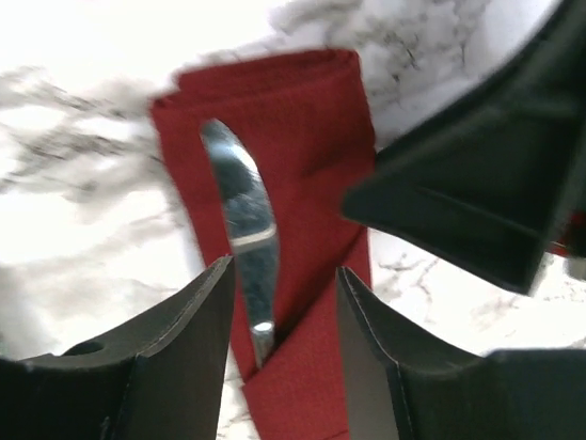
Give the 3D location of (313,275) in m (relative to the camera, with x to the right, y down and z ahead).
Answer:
(0.011, 0.028, 0.215)

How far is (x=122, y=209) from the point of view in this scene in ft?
0.640

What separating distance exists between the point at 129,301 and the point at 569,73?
0.679 ft

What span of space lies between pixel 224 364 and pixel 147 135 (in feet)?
0.357

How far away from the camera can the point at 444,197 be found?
0.150 m

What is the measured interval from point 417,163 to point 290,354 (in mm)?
135

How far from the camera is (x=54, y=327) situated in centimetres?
20.8

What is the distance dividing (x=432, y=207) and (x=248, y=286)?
10.1cm

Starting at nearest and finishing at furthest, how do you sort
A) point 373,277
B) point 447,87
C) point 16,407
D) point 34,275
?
point 16,407 < point 34,275 < point 447,87 < point 373,277

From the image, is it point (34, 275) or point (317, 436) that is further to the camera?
point (317, 436)

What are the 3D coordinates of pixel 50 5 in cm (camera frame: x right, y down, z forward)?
(-9.0, -7.9, 15.5)

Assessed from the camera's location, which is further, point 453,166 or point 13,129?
point 13,129

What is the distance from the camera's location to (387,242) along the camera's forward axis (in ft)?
0.843

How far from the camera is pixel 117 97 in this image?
0.175m

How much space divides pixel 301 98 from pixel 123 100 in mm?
75

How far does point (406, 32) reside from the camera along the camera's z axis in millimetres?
205

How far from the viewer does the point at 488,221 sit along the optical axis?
0.479 ft

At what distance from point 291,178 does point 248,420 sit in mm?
182

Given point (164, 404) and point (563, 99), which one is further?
point (563, 99)

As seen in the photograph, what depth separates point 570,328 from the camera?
0.371 meters

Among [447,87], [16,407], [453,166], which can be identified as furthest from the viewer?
[447,87]

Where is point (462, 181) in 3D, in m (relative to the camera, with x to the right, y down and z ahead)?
(0.059, -0.014, 0.144)

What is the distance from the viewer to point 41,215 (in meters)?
0.184
